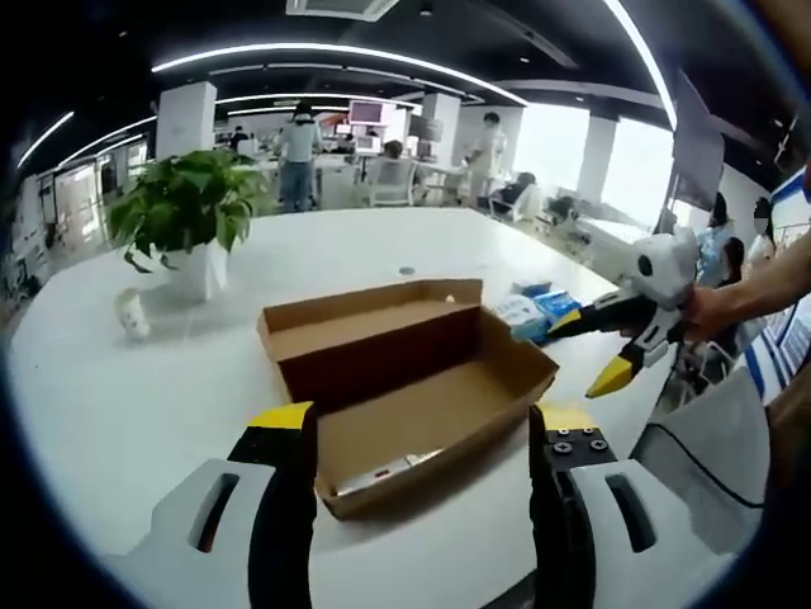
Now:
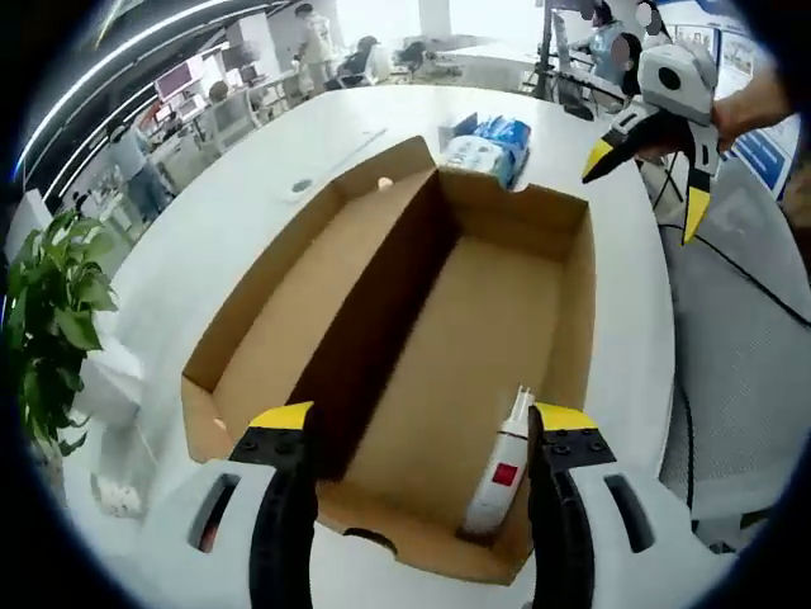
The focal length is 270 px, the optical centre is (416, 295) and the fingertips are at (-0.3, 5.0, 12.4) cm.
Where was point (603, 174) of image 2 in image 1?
[567, 336]
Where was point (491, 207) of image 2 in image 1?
[498, 345]
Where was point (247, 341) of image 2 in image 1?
[310, 327]
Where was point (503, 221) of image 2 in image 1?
[499, 357]
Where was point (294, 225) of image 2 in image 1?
[382, 290]
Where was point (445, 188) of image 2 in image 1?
[478, 320]
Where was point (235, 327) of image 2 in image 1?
[310, 315]
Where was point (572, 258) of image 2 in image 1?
[522, 397]
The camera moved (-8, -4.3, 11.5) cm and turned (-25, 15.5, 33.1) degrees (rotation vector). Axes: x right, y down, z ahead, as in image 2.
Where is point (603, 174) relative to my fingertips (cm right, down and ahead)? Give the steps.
Same point in image 1: (567, 336)
Lens distortion: too large to triangulate
Depth ≈ 18.3 cm
Right of the camera ≈ 17.0 cm
Down from the camera ≈ -11.0 cm
Offset = (right, down, depth) − fingertips = (17.0, -11.0, 18.3) − (-0.3, 5.0, 12.4) = (17.3, -16.0, 5.9) cm
Between the fingers? no
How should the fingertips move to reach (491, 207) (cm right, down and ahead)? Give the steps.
Same point in image 1: (498, 345)
Lens distortion: small
Corrected for the turn = (498, 345) rotated by (25, -15.5, -33.1) degrees = (407, 199)
Parallax in x = 407 − 491 = -84 px
Pixels from centre = 407 − 416 = -9 px
Depth = (focal length × move right − pixels from centre × move ahead) ÷ parallax = (270 × (-8) − (-9) × 11.5) ÷ (-84) = (-2160 − (-103.5)) ÷ (-84) = -2056.5 ÷ (-84) = 24.5 cm
Right of the camera ≈ 7.2 cm
Down from the camera ≈ -8.5 cm
Offset = (right, down, depth) − fingertips = (7.2, -8.5, 24.5) − (-0.3, 5.0, 12.4) = (7.5, -13.5, 12.1) cm
Between the fingers? no
